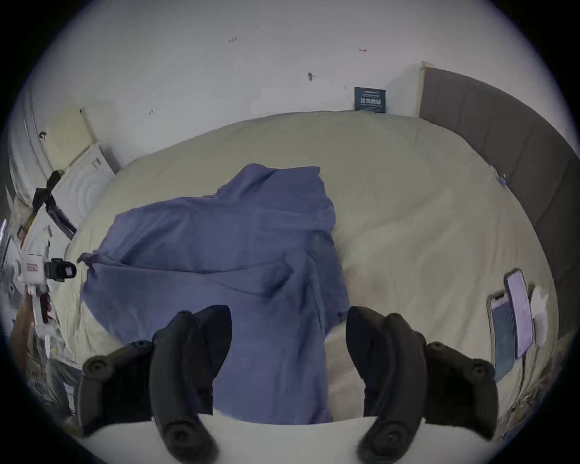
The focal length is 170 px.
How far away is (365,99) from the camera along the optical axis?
65.5cm

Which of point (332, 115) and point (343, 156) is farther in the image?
point (332, 115)

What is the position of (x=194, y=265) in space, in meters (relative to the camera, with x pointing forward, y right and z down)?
(0.225, -0.141, 0.049)

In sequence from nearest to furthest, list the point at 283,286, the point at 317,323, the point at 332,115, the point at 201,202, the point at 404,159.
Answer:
the point at 317,323 < the point at 283,286 < the point at 201,202 < the point at 404,159 < the point at 332,115

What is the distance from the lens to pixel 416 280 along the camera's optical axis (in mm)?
171

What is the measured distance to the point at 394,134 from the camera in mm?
421

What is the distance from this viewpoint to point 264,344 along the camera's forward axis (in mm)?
155

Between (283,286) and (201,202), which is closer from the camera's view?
(283,286)

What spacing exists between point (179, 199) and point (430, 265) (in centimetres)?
45.3

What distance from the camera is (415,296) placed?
161 mm

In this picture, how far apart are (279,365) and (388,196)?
0.291 meters

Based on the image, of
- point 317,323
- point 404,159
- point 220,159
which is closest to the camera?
point 317,323

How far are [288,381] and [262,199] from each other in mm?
244

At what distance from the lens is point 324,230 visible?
0.718ft

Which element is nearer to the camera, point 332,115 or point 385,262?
point 385,262

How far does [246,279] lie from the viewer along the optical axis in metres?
0.198

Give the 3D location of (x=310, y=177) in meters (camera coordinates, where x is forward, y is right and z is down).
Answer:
(0.261, 0.033, -0.087)

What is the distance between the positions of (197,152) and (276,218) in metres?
0.546

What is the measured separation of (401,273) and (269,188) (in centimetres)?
23.0

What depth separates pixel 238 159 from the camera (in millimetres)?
420

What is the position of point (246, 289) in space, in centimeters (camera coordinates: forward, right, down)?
(19.2, -5.2, 6.8)

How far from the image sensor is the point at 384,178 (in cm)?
28.8

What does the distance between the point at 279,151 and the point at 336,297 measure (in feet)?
1.242
